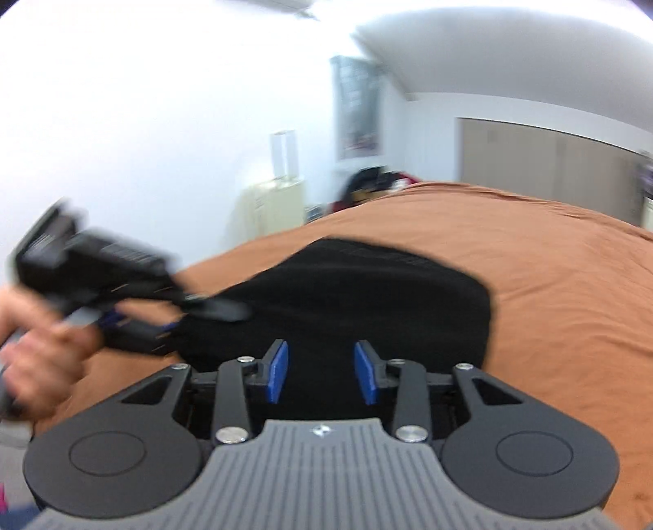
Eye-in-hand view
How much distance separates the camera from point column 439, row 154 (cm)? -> It's about 362.4 centimeters away.
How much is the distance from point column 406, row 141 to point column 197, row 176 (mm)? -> Close to 3025 millimeters.
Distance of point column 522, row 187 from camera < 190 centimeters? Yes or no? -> No
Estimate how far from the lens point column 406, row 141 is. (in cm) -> 366.8 centimeters or so.
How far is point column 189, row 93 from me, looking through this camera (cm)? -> About 134.2 centimeters from the camera.
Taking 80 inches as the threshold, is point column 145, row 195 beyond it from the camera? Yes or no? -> No
